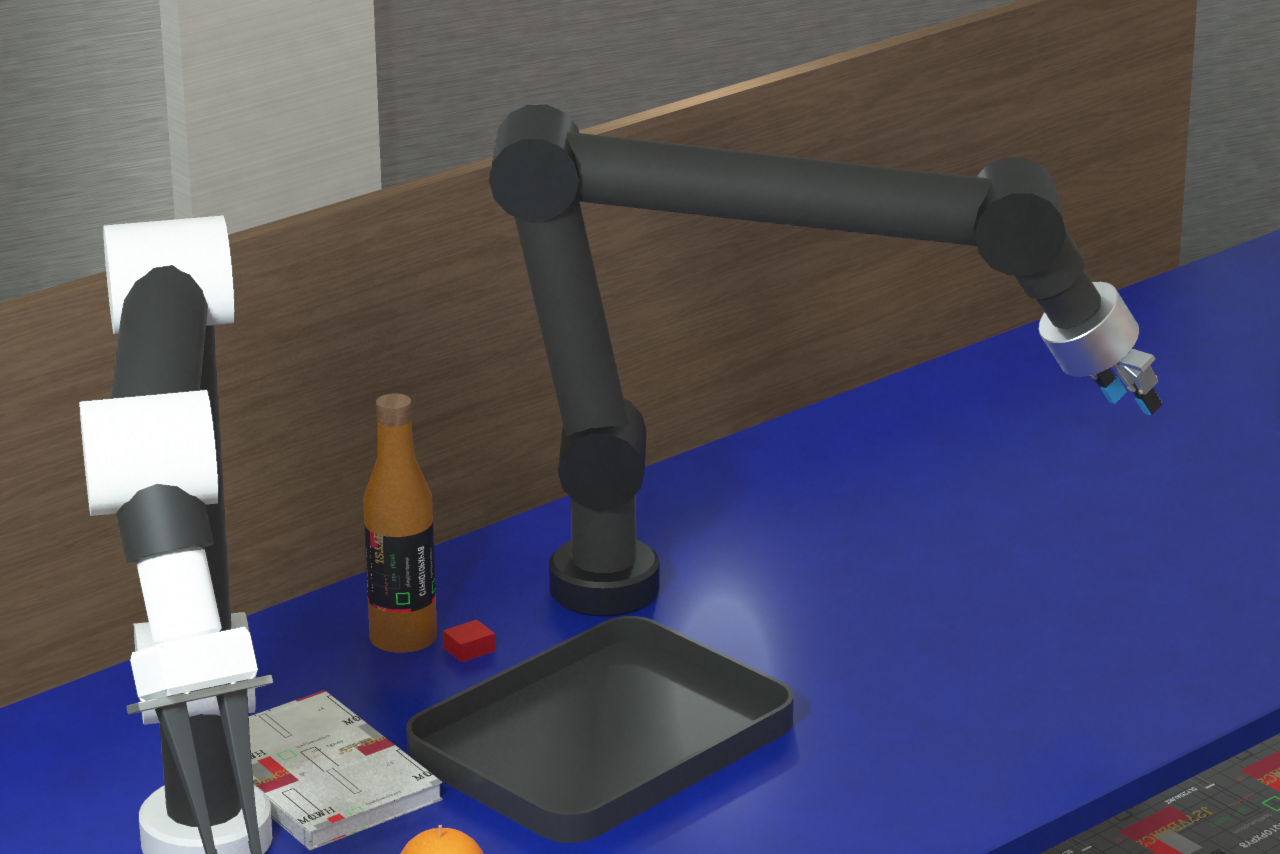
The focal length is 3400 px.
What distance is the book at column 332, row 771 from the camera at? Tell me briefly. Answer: The depth is 278 centimeters.
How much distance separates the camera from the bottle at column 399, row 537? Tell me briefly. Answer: Maybe 295 centimeters.
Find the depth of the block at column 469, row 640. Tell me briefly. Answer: The block at column 469, row 640 sits about 298 centimeters away.
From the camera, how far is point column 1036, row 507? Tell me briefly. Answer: I'd say 324 centimeters.
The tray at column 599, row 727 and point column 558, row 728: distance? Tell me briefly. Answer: That's roughly 3 centimeters.
